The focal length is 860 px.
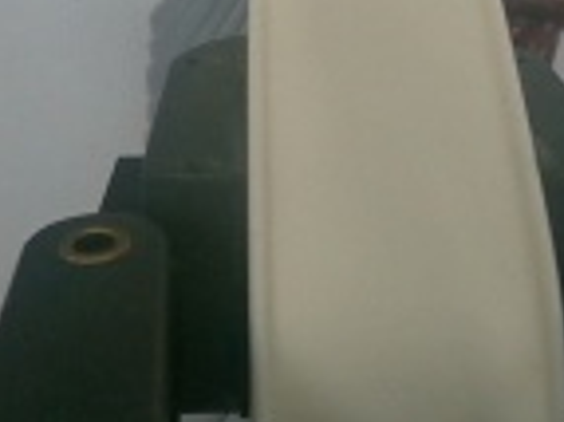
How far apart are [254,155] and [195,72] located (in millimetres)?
26

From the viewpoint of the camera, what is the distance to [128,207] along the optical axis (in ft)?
0.28

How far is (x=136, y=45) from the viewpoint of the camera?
0.19 metres

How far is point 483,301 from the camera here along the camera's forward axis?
0.231 ft

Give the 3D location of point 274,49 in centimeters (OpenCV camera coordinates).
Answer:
(-0.1, -1.6, 8.3)

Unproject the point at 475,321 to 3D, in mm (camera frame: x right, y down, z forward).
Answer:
(16, 9, 70)

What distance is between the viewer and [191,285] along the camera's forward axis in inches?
3.18

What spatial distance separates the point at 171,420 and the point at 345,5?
0.147ft

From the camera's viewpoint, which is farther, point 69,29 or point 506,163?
point 69,29

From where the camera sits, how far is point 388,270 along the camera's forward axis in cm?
7.2

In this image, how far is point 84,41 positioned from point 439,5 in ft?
0.42

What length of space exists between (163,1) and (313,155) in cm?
13.3

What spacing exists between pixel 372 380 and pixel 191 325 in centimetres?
1.9

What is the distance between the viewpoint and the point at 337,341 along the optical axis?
0.229 ft

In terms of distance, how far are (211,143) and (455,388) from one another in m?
0.03

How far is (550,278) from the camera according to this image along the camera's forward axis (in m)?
0.07

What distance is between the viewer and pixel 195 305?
80mm

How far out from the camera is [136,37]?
0.19m

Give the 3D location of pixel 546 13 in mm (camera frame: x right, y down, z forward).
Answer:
(58, -43, 185)

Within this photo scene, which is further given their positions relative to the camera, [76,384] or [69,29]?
[69,29]
